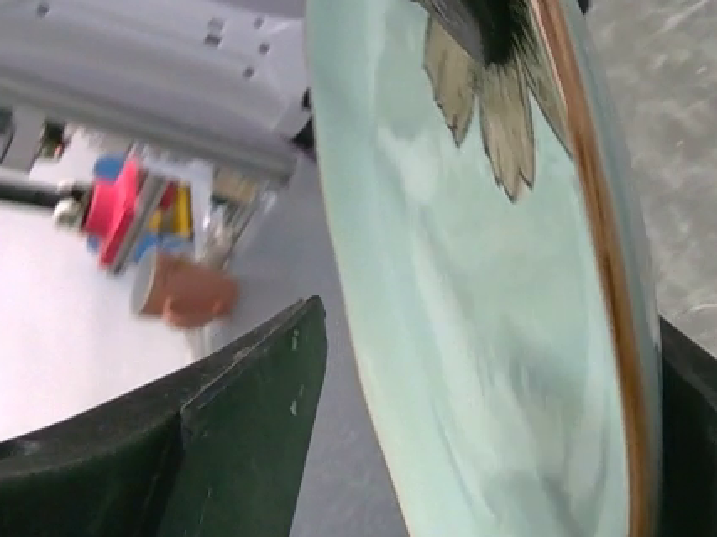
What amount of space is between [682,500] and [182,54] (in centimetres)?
41.5

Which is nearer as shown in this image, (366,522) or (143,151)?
(366,522)

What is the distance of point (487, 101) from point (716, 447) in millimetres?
84

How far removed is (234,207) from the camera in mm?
1034

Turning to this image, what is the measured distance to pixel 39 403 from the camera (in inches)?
109.08

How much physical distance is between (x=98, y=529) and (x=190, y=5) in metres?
0.423

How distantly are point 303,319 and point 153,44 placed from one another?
13.80 inches

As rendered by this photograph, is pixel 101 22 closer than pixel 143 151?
Yes

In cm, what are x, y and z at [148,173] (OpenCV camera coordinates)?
(-39.0, -18.3, 147.9)

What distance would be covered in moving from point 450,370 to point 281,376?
0.061 metres

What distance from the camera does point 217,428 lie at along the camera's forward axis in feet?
0.332

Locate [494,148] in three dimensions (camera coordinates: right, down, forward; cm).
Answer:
(2.7, -2.4, 14.1)

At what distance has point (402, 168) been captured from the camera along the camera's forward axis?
192 mm

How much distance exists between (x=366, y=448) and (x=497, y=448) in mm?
465

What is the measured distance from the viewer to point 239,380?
10.8cm

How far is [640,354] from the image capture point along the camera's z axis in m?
0.086

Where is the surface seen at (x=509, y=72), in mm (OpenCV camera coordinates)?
(27, -35, 128)

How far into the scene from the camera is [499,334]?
0.493 ft

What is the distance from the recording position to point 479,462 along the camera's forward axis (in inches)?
6.45

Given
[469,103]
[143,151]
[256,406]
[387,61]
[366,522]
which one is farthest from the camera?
[143,151]

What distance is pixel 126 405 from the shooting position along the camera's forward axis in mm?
98

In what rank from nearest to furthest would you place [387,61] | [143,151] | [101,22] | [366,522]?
[387,61], [101,22], [366,522], [143,151]

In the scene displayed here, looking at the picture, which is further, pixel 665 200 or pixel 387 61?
pixel 665 200
